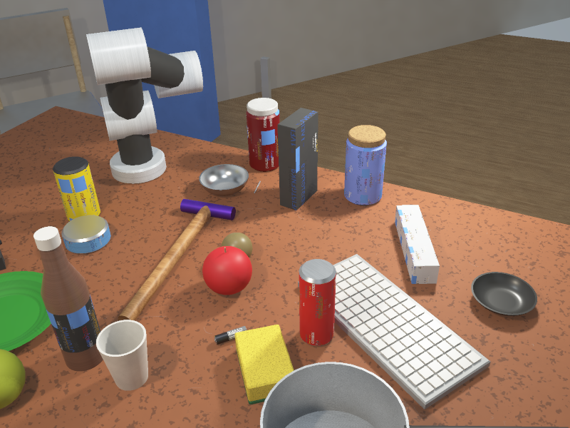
How much distance lies between the cup at pixel (128, 364) and the box at pixel (416, 245), point to point? Reply in plain English.

My estimate is 51.8 cm.

What's the camera depth reading for the battery at pixel (228, 335)? Reply in plain English.

The depth is 87.7 cm.

Distance of the spot at pixel (11, 244) from the lens? Reply in plain English.

109.9 cm.

What is the depth value of the box at pixel (416, 245)? Reply in plain English.

100.2 cm.

Need depth of the spot at pixel (419, 383) from the camera. Reply in plain English.

Somewhere near 79.3 cm.

Depth estimate for the cup at pixel (128, 364), please. Reply in plain English.

77.3 cm or so.

